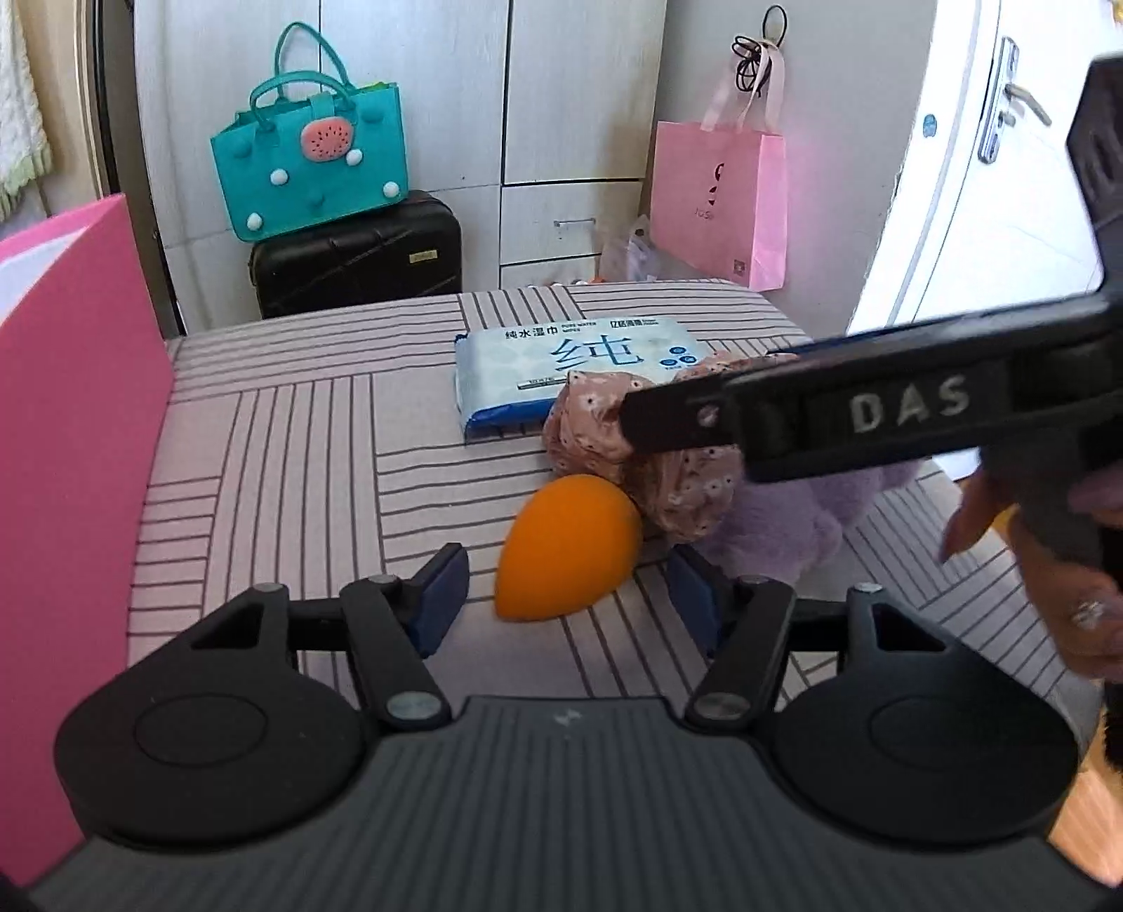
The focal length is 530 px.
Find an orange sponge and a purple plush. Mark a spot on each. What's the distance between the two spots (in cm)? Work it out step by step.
Orange sponge: at (575, 539), depth ≈ 14.5 cm
Purple plush: at (781, 530), depth ≈ 15.6 cm
Difference in the image plane ≈ 6.6 cm
Depth difference = 15.6 - 14.5 = 1.1 cm
Total distance = √(difference in the image plane² + depth difference²) = √(6.6² + 1.1²) = 6.7 cm
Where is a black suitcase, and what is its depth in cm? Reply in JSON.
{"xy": [399, 251], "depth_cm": 77.2}
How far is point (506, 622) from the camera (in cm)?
16.2
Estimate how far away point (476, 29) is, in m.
0.746
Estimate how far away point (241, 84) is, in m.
0.625
